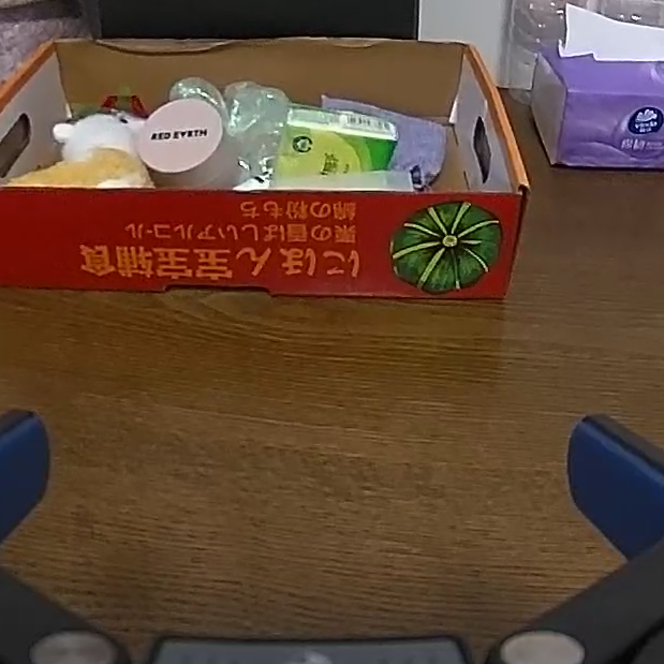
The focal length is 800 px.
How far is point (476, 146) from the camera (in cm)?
52.1
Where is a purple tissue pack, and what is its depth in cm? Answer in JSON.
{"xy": [599, 113], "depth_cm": 54.0}
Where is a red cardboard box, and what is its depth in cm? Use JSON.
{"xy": [449, 238], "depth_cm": 41.1}
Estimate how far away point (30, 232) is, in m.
0.420
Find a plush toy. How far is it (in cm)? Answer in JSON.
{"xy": [98, 147], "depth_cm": 46.6}
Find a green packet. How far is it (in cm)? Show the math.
Location: (319, 142)
Edges: (281, 140), (394, 151)
Size in the image = sqrt((394 - 281)**2 + (151 - 140)**2) = 114 px
Actual size ~ 6.5 cm
Distance = focal length * actual size / size in the image = 800 * 6.5 / 114 = 45.6 cm
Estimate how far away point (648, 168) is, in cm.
56.2
